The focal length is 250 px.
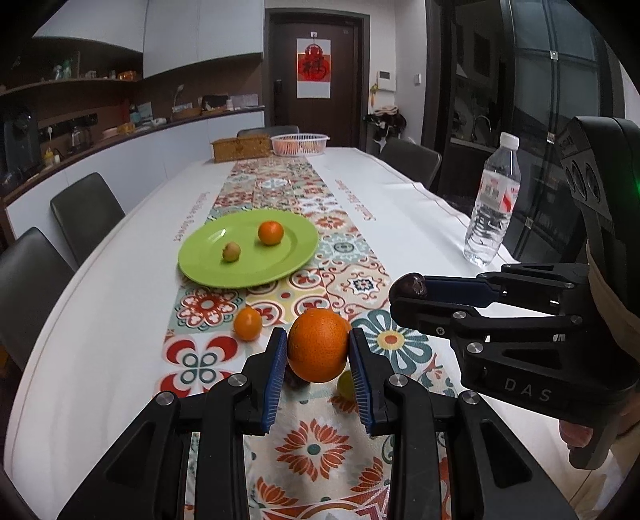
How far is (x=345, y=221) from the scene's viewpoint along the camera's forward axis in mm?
457

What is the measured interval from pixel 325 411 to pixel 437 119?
211.4 cm

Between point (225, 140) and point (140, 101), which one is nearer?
point (225, 140)

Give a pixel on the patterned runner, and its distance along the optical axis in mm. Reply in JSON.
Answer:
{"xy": [362, 286], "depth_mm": 311}

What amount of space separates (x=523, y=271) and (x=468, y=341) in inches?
3.53

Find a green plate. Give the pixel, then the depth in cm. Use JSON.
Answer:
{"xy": [208, 266], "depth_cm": 33.1}

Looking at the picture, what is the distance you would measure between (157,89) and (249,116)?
3.292 feet

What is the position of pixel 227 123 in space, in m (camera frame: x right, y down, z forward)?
(-0.705, -1.169, 1.598)

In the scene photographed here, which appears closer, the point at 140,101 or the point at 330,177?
the point at 330,177

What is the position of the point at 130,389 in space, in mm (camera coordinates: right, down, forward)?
(-193, 121, 179)

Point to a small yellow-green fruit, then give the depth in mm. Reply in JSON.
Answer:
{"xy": [231, 252], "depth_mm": 333}

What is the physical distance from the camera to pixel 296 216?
425 mm

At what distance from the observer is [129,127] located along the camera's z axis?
4.414 ft

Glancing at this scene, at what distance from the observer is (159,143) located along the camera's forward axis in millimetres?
1460

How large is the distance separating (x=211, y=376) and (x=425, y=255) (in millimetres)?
348

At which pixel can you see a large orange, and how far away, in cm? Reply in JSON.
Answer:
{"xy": [318, 345], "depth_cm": 11.4}

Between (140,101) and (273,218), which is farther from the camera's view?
(140,101)

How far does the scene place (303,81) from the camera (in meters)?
1.84

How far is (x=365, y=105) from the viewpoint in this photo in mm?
1929

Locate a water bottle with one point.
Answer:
[491, 208]

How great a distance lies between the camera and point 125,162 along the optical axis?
3.399ft

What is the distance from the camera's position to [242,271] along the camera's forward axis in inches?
12.90
